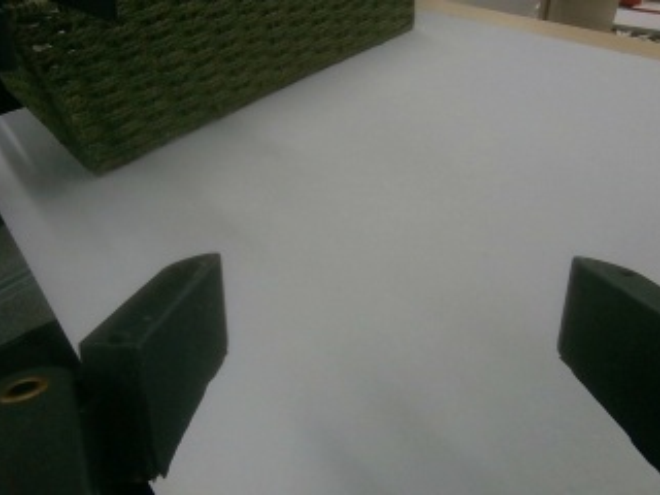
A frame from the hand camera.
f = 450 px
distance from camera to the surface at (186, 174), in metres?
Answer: Around 0.344 m.
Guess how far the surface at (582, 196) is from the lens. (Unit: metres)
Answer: Around 0.276 m.
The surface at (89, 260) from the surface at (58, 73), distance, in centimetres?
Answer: Around 13.2 cm.
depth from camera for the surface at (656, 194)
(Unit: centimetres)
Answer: Around 26.9 cm.
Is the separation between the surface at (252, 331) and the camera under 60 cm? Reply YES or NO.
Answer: YES.
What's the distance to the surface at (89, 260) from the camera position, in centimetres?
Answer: Around 28.8 cm.
